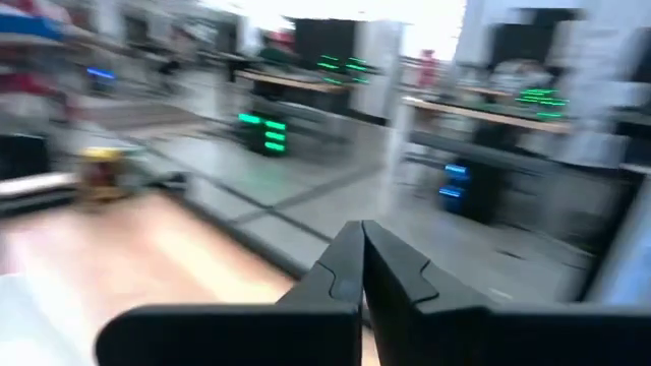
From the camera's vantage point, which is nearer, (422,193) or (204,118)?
(422,193)

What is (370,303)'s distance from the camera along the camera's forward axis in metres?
0.09

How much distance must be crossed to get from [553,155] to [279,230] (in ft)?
9.23

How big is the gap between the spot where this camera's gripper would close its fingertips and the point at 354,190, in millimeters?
2895

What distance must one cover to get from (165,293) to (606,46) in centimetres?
414.4

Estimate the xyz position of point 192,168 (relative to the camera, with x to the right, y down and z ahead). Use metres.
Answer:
(-1.194, -0.112, 3.005)

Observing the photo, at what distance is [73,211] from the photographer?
59.8cm

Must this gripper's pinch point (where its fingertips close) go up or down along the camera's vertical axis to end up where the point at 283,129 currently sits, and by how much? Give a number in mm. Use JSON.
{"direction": "up", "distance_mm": 600}

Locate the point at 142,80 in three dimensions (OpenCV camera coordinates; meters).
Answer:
(-2.570, -1.419, 4.659)

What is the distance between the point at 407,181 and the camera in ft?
11.18

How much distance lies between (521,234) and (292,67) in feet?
9.40

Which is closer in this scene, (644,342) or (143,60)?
(644,342)

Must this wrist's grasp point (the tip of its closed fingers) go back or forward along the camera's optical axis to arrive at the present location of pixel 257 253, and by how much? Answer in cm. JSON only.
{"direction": "forward", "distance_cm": 43.3}

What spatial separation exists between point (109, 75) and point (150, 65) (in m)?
0.54

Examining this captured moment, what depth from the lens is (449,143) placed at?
10.540 ft

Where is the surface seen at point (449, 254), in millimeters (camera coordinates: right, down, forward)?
(833, 492, 2181)

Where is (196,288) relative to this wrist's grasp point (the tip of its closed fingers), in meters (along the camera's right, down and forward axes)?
(-0.187, 0.132, 0.349)

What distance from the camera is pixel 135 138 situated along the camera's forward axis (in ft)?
11.05

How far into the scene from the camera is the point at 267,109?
370.6 centimetres

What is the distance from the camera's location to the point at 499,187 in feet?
9.79

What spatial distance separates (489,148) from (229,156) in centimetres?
256.9

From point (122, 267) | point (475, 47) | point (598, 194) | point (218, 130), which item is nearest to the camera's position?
point (122, 267)

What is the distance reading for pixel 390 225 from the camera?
8.100 ft

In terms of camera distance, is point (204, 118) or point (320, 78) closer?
point (320, 78)

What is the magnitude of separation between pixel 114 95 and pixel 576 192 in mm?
5522

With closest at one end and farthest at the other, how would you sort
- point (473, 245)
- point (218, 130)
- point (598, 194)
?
point (473, 245), point (598, 194), point (218, 130)

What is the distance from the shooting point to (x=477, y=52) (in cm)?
362.1
